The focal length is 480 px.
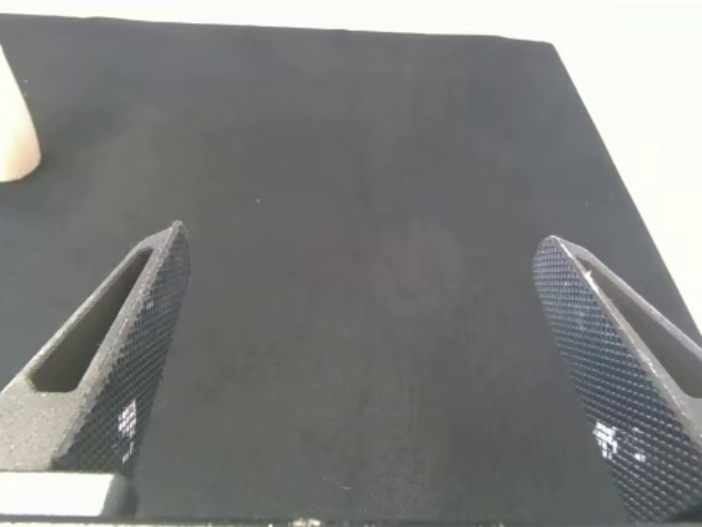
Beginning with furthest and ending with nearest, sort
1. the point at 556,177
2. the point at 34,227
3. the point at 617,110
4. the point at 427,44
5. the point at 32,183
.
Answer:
the point at 427,44, the point at 617,110, the point at 556,177, the point at 32,183, the point at 34,227

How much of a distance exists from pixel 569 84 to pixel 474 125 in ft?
0.54

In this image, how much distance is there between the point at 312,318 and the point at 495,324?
5.28 inches

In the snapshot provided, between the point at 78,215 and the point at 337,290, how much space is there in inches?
9.16

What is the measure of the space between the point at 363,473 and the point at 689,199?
40.9 cm

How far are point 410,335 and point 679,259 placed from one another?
24.8 cm

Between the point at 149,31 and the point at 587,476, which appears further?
the point at 149,31

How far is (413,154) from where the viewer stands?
1.564ft

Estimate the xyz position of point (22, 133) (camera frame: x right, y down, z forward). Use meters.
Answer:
(-0.286, -0.113, 0.399)

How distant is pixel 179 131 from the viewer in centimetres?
47.8

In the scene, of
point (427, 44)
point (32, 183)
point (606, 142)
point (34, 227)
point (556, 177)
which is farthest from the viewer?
point (427, 44)

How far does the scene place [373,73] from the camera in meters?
0.57

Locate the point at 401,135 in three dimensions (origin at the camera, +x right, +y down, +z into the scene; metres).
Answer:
(0.052, -0.132, 0.495)

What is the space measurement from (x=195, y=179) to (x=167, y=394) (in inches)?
8.29

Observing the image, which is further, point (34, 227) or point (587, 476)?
point (34, 227)

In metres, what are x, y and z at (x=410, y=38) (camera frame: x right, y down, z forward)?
(0.077, -0.294, 0.627)

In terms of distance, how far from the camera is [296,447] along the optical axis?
28.5cm

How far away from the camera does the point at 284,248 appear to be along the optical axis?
388 mm

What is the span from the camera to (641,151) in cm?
51.2

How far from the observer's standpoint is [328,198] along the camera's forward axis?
0.43 m

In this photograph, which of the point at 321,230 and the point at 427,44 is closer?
the point at 321,230

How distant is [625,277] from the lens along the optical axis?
1.267 feet

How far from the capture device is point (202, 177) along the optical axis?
43.5cm
